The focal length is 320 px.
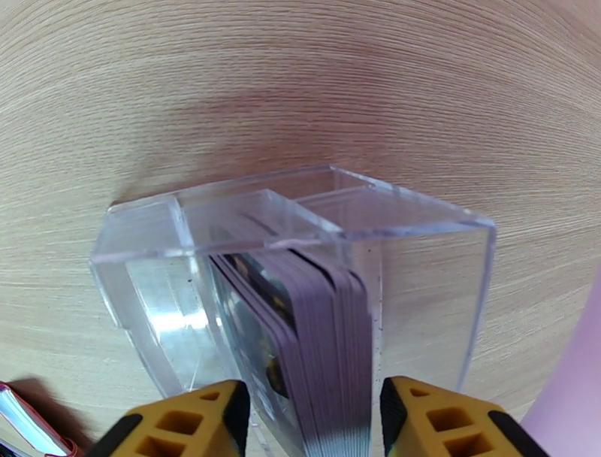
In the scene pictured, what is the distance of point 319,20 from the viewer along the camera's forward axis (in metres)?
0.093

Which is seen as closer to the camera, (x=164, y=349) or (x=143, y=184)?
(x=143, y=184)

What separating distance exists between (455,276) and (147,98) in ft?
0.510

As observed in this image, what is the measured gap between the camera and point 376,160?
0.117 metres

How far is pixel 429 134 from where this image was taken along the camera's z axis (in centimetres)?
11.6

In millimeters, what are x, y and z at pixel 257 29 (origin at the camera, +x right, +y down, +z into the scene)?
(-20, -72, 91)

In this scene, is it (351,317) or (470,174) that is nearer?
(351,317)

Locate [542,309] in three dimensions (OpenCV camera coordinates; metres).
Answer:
(0.162, 0.052, 0.172)

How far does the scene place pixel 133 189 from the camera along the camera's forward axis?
0.106 meters

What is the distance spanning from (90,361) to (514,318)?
25.9 cm

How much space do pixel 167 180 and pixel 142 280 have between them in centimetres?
4.5

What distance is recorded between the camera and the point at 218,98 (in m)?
0.099

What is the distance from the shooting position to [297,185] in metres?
0.116

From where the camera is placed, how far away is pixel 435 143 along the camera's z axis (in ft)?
0.385

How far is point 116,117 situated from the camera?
0.094 meters

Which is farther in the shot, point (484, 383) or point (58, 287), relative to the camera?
point (484, 383)

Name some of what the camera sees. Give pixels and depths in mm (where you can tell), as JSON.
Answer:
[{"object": "clear case", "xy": [427, 256]}, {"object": "credit cards", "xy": [323, 323], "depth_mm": 64}]

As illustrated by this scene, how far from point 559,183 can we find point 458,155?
8.1 cm
